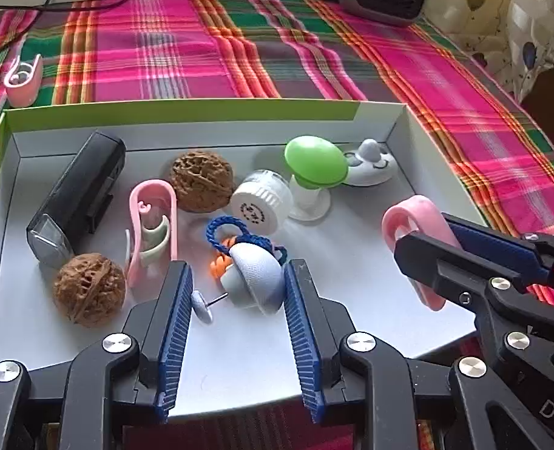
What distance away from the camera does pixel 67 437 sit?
5.1 centimetres

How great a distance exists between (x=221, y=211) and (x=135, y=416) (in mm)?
128

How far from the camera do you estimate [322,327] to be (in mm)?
90

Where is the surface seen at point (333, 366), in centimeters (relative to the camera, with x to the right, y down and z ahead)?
(1.3, 3.2, 7.9)

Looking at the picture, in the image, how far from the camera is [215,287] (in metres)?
0.16

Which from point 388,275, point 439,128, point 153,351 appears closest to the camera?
point 153,351

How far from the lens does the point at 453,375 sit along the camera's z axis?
73 millimetres

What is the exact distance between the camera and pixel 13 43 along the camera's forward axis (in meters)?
0.23

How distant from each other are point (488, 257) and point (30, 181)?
8.78 inches

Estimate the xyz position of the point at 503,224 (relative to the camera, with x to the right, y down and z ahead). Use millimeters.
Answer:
(168, 5, 240)

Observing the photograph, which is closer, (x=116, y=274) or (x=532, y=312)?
(x=532, y=312)

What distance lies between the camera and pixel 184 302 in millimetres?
104

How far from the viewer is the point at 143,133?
18.6 centimetres

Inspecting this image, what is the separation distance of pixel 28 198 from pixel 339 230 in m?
0.17

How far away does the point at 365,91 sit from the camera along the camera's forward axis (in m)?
0.29

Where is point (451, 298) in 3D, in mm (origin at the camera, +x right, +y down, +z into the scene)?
(63, 28, 123)

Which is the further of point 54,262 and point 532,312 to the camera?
point 54,262

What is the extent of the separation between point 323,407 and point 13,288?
14.0 cm

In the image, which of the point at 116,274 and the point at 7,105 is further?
the point at 7,105

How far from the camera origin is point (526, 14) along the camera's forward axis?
0.45 metres

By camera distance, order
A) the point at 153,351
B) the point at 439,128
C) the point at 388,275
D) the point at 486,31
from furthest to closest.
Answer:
the point at 486,31
the point at 439,128
the point at 388,275
the point at 153,351

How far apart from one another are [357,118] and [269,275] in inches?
5.79

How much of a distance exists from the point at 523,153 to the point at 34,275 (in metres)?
0.40
